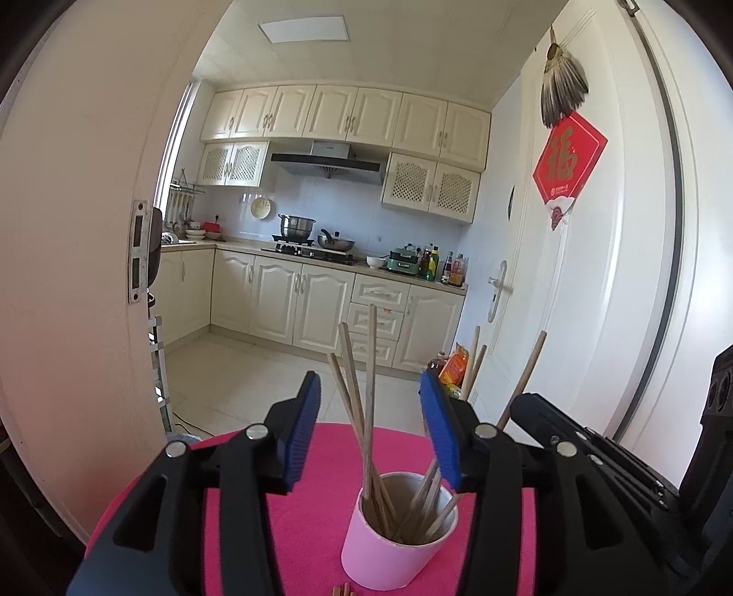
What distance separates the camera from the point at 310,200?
243.4 cm

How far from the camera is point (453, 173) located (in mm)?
2044

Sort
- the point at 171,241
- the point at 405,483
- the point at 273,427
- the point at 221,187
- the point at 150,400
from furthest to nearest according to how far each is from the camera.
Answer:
1. the point at 221,187
2. the point at 171,241
3. the point at 150,400
4. the point at 405,483
5. the point at 273,427

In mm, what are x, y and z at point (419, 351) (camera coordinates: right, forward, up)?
(376, 2124, -340)

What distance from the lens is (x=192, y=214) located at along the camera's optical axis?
2330mm

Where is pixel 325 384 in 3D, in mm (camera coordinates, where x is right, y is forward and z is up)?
(-309, 1891, -532)

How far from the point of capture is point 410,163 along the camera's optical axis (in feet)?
6.757

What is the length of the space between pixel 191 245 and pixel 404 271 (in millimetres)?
1653

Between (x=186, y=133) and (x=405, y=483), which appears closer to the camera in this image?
(x=405, y=483)

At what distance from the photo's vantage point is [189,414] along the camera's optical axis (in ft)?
3.988

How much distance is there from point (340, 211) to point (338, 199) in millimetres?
112

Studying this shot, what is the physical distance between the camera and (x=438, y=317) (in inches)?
80.80

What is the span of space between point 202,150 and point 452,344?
116.91 inches

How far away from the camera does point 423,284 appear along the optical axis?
2.016m

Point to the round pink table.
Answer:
(312, 463)

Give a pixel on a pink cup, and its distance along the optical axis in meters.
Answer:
(394, 546), 0.137 meters

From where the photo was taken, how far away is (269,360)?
2058 millimetres

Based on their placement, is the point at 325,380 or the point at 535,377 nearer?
the point at 535,377

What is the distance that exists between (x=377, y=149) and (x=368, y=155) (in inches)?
5.82

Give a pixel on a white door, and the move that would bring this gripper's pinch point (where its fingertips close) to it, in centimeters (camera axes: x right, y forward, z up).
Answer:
(596, 275), offset (48.6, 33.1, 10.3)
